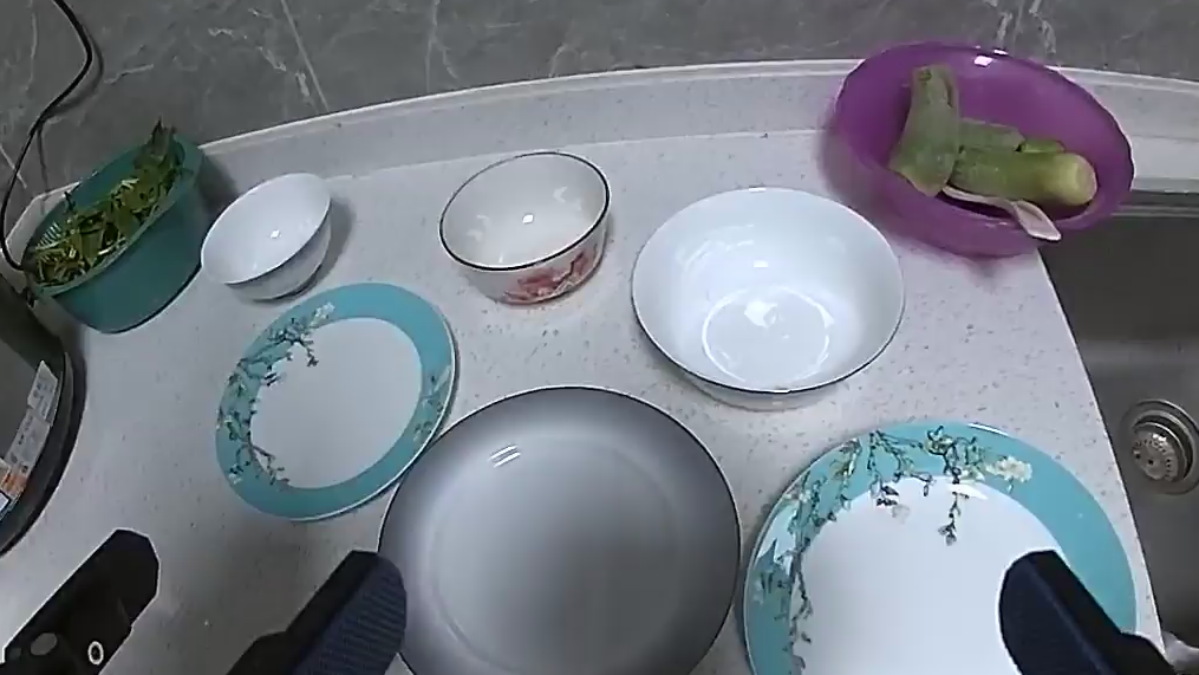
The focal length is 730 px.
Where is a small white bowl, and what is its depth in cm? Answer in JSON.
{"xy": [771, 294], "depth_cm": 49.0}
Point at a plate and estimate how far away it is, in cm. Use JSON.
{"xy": [884, 556], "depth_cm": 37.5}
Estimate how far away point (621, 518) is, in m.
0.398
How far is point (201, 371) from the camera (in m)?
0.489
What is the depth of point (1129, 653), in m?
0.079
